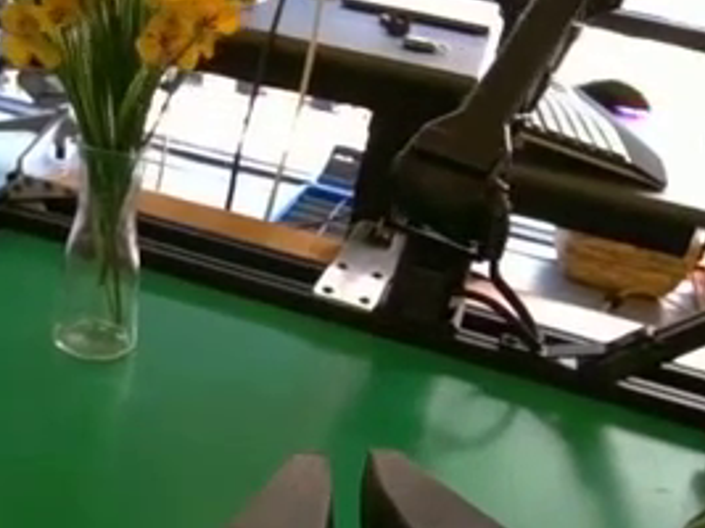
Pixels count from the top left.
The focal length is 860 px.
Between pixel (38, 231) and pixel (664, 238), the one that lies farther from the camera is pixel (664, 238).
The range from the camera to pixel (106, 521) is 0.421 metres.
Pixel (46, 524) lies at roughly 0.409 metres from the camera.
